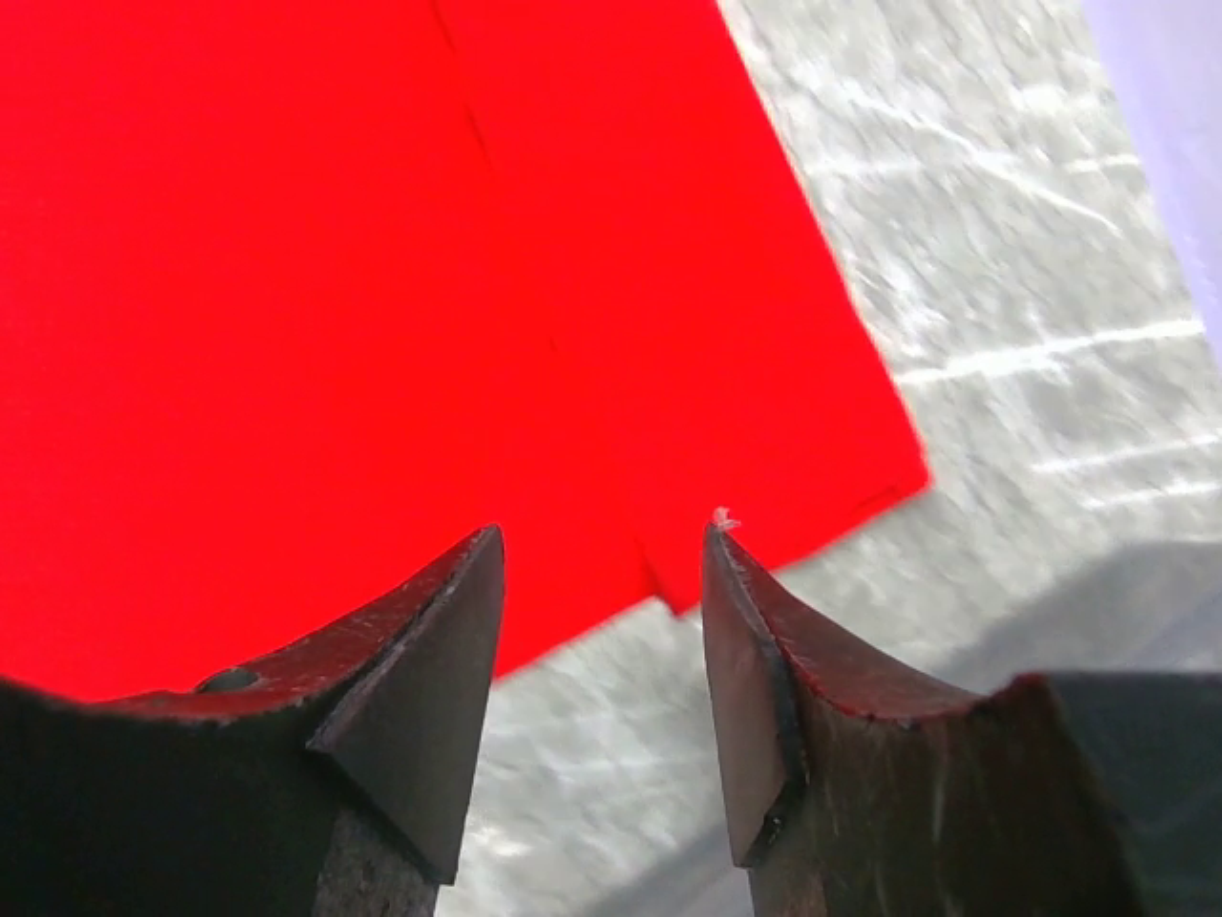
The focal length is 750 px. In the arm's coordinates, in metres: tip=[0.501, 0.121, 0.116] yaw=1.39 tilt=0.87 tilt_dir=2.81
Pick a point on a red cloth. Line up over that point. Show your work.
Red cloth: pixel (371, 281)
Spot straight below the gripper: (558, 504)
Gap right in the image ≈ -0.059 m
Gap up in the image ≈ 0.071 m
Image right, in the arm's axes = (cos(yaw), sin(yaw)) = (cos(1.39), sin(1.39)) = (0.180, 0.984)
Image up, in the arm's axes = (-sin(yaw), cos(yaw)) = (-0.984, 0.180)
Move = gap right × image right + gap up × image up = -0.059 × (0.180, 0.984) + 0.071 × (-0.984, 0.180) = (-0.080, -0.045) m
Goal = tip + move = (0.501, 0.121) + (-0.080, -0.045) = (0.421, 0.076) m
Length of the move = √((-0.080)² + (-0.045)²) = 0.092 m
Lined up before moving (within 0.02 m)? 0.092 ≥ 0.02, so no
